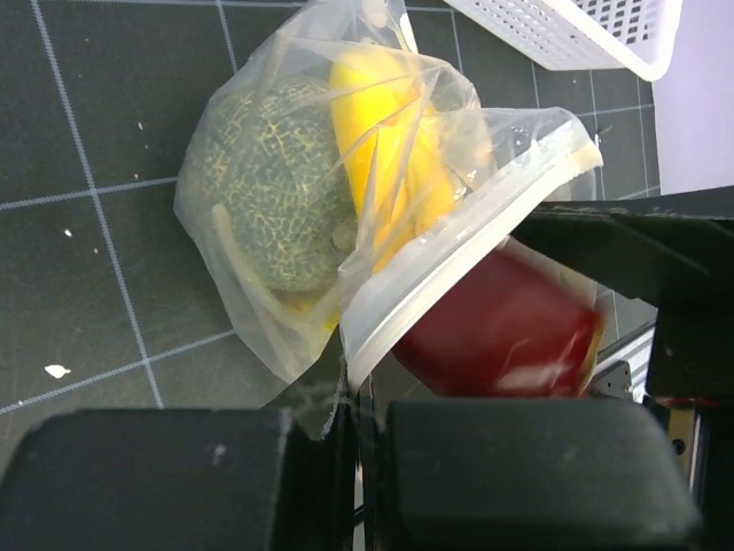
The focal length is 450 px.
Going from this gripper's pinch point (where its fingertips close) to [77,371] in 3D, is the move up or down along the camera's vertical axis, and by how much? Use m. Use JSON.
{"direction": "down", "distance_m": 0.037}

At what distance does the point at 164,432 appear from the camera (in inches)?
1.29

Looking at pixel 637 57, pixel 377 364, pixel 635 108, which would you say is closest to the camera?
pixel 377 364

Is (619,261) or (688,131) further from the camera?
(688,131)

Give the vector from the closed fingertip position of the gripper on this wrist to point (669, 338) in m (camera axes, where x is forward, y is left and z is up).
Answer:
(0.003, -0.107, -0.002)

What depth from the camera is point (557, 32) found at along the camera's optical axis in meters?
0.378

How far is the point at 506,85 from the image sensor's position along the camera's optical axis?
44.5 centimetres

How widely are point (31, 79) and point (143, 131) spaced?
0.194ft

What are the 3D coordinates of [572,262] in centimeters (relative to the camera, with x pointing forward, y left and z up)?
(16.3, -7.4, 0.6)

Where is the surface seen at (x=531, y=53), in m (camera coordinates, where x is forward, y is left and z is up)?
(0.442, -0.162, 0.222)

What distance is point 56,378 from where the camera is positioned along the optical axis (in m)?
0.260

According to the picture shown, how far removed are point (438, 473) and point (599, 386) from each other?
58.9 centimetres

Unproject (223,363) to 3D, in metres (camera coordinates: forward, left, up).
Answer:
(0.311, 0.101, -0.059)

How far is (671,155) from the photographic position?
2.031ft

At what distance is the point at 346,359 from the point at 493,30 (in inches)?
16.77

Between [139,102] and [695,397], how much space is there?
0.315 metres

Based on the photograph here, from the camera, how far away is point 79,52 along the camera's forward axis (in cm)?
25.7

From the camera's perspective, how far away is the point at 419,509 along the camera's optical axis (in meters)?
0.030

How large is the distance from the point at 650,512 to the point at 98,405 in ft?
1.018

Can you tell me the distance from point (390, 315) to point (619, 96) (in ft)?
1.961

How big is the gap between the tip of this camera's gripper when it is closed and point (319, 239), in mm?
82

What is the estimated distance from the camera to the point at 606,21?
0.440 metres

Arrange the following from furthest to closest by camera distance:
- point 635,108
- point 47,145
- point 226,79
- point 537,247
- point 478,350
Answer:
1. point 635,108
2. point 226,79
3. point 47,145
4. point 537,247
5. point 478,350

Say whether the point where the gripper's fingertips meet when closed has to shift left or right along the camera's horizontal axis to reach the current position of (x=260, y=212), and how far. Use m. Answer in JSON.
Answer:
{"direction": "left", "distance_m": 0.048}

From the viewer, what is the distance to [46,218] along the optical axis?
0.831 ft

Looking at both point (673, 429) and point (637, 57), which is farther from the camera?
point (637, 57)

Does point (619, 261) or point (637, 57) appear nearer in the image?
point (619, 261)
